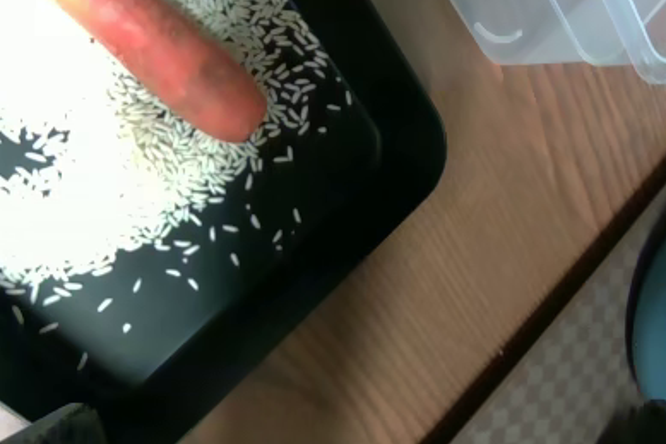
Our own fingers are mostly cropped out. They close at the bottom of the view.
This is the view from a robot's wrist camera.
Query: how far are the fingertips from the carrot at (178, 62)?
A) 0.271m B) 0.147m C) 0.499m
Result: B
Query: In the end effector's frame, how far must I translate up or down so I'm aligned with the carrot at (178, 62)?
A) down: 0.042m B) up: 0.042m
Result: B
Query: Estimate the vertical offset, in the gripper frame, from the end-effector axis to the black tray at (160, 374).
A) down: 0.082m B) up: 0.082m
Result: A
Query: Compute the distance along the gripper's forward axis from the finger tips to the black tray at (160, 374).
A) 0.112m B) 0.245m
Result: A
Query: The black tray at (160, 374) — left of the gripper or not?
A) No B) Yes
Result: B
